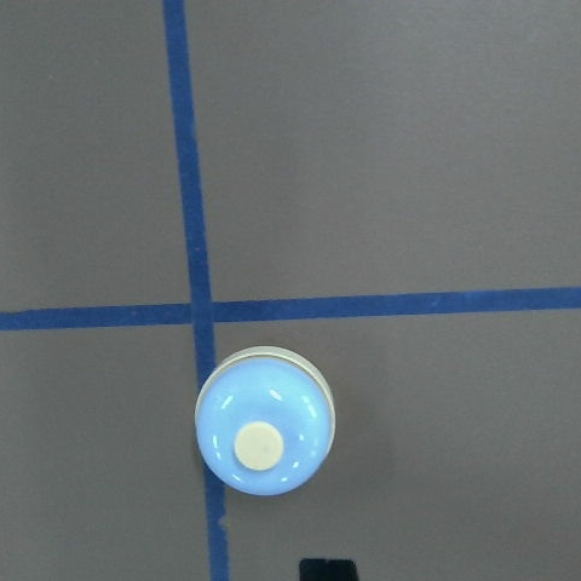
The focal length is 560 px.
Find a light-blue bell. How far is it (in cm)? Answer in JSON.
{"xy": [264, 404], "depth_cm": 23.7}
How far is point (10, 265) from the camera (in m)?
0.27
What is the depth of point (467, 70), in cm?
25.2
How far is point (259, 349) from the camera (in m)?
0.27
